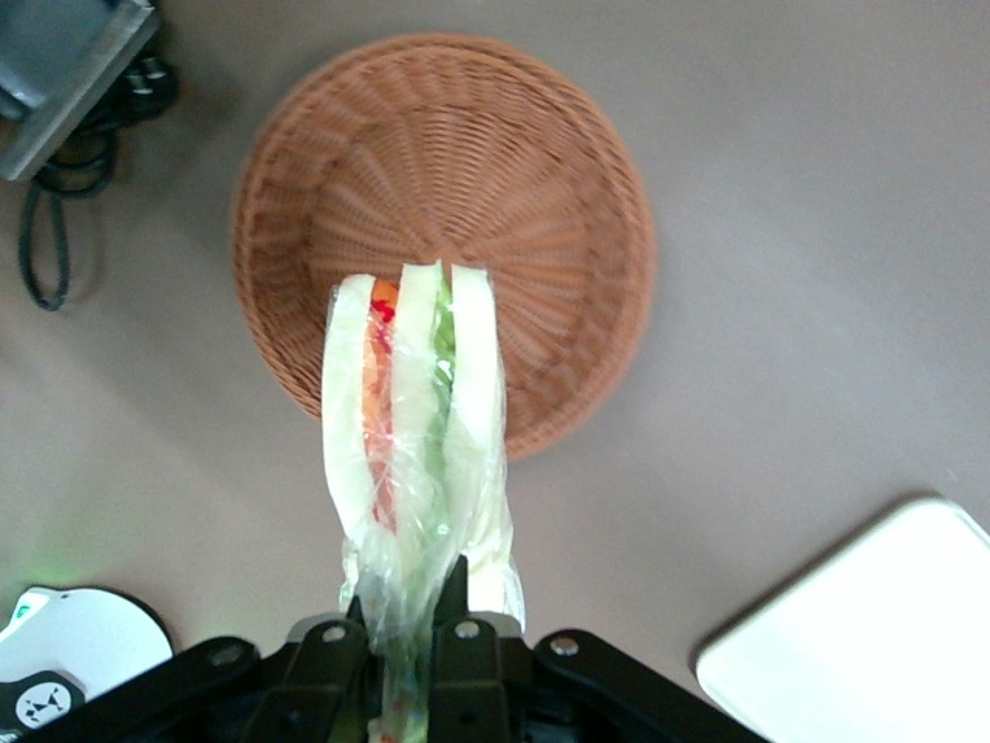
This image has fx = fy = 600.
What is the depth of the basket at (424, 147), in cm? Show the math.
Physical span ≈ 28.8 cm
Opposite edges: (239, 194), (653, 280)
Span in pixels = sqrt((653 - 239)^2 + (280 - 194)^2) = 423 px
Depth = focal length * physical span / span in pixels = 600 * 28.8 / 423 = 40.9 cm
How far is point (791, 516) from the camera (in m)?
0.50
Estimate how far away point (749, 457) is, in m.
0.48
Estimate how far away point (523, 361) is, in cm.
46.6
